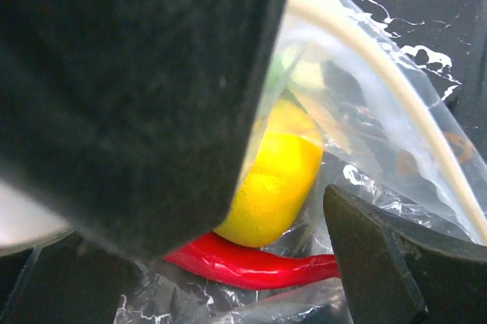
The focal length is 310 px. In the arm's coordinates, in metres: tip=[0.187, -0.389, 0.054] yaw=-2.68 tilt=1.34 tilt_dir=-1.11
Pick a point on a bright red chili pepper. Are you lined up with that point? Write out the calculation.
Bright red chili pepper: pixel (231, 264)
Going straight down, the gripper lands at: (235, 214)
Gap right in the image ≈ -0.001 m
Gap up in the image ≈ -0.031 m
Image right, in the arm's axes = (cos(yaw), sin(yaw)) = (cos(-2.68), sin(-2.68)) = (-0.895, -0.445)
Image up, in the arm's axes = (-sin(yaw), cos(yaw)) = (0.445, -0.895)
Move = gap right × image right + gap up × image up = -0.001 × (-0.895, -0.445) + (-0.031) × (0.445, -0.895) = (-0.013, 0.028) m
New position = tip + move = (0.187, -0.389) + (-0.013, 0.028) = (0.174, -0.361) m
Length of the move = √((-0.013)² + 0.028²) = 0.031 m
Lined up (within 0.02 m)? 0.031 ≥ 0.02, so no
